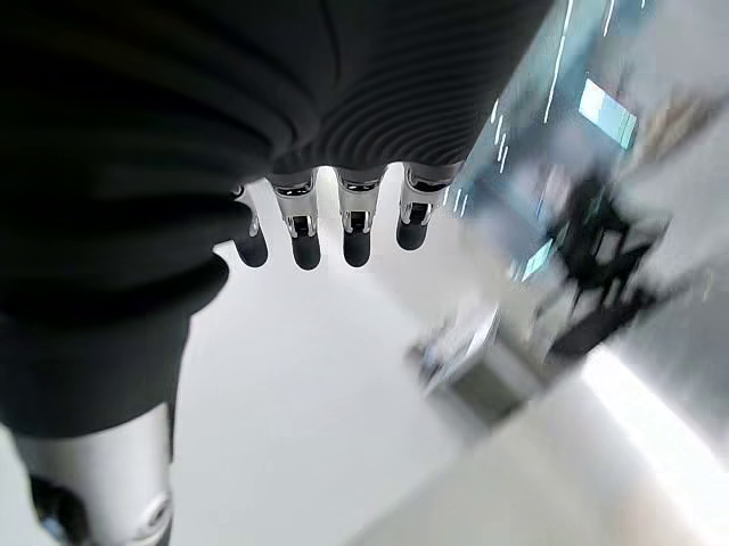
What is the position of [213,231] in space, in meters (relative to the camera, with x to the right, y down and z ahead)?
(-0.022, -0.010, 0.060)

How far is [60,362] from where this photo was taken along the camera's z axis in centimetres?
5.0

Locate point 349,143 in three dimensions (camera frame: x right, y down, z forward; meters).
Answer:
(0.000, -0.033, 0.082)

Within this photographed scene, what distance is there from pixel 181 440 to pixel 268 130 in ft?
2.899

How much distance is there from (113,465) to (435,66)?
0.283 ft

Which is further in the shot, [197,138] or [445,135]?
[445,135]

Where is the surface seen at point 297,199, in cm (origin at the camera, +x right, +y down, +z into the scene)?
(-2.1, -4.0, 15.6)

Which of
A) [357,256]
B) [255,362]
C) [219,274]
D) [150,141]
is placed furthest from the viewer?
[255,362]

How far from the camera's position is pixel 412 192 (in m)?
0.140

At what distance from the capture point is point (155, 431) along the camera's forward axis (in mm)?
65

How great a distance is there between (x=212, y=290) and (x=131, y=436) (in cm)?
2.8

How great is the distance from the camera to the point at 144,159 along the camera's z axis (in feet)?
0.152

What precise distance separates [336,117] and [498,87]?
3.1 centimetres

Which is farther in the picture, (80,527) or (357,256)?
(357,256)

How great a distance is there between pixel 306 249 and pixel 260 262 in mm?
63

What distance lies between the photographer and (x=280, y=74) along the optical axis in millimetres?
53

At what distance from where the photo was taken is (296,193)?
15.3cm

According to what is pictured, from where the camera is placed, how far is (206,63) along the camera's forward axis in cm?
4.5

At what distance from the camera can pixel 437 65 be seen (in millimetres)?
60

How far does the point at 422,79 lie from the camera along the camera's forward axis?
0.064 meters

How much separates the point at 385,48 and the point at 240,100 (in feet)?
0.078

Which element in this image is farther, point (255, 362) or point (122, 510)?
point (255, 362)

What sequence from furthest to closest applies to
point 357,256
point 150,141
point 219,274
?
point 357,256 → point 219,274 → point 150,141
